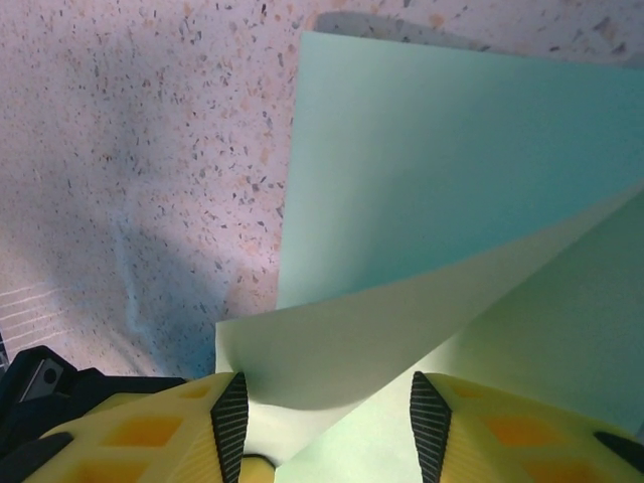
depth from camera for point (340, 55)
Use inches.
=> 3.8
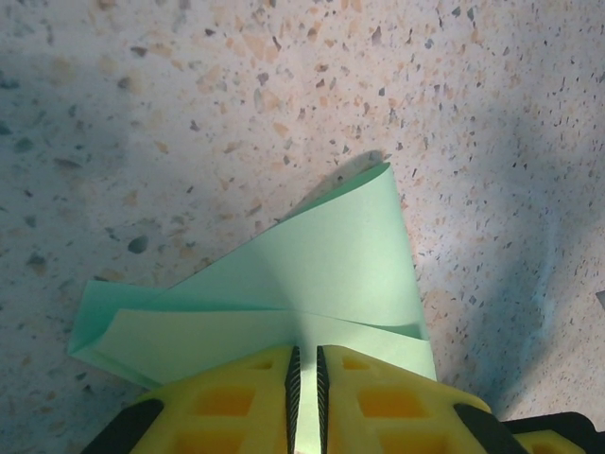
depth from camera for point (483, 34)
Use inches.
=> 4.4
